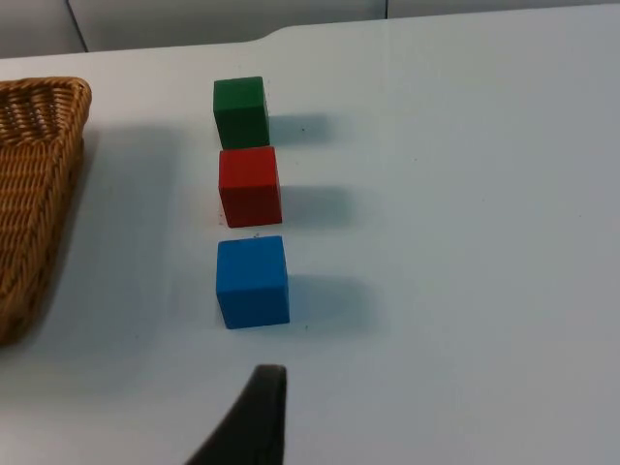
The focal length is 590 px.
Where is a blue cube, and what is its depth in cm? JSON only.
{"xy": [252, 282], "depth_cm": 41.3}
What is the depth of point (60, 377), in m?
0.437
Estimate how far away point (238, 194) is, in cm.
47.9
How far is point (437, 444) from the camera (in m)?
0.388
